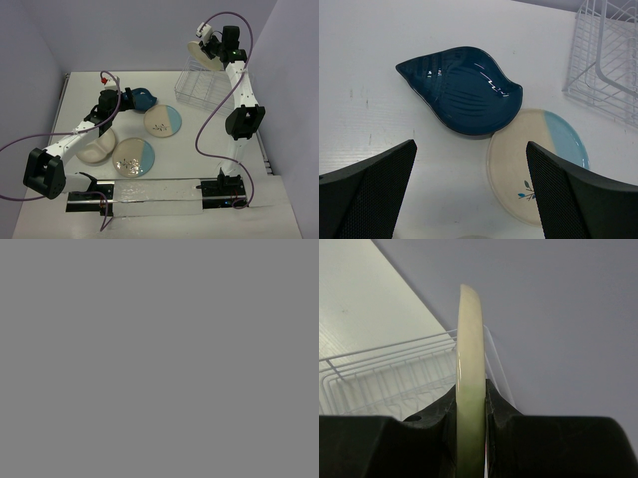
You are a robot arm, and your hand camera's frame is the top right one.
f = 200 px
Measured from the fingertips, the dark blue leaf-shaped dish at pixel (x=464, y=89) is 21cm away.
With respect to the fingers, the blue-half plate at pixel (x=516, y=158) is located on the right.
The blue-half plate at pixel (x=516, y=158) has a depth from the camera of 35cm.
